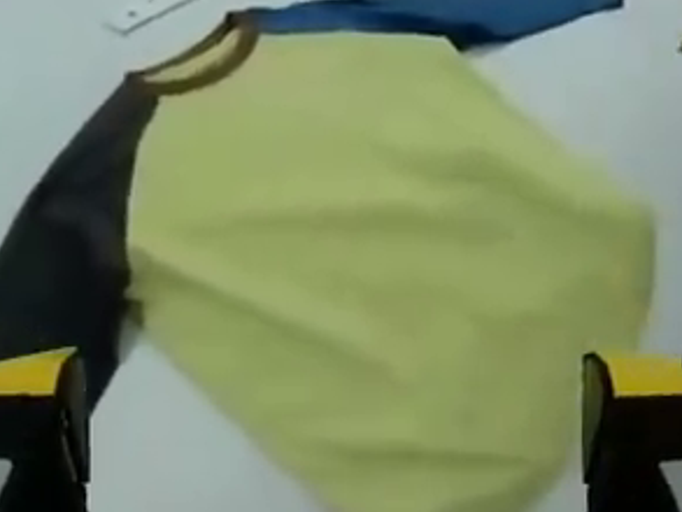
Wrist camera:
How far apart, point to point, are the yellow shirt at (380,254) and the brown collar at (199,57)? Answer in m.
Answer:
Approximately 0.265 metres
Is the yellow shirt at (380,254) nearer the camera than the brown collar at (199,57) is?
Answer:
Yes
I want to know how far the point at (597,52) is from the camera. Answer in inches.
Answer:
Approximately 16.1 inches
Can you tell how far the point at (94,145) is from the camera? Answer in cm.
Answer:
Approximately 34.6 centimetres
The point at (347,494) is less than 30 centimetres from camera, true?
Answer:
Yes
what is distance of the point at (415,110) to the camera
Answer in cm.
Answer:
Approximately 35.9 centimetres
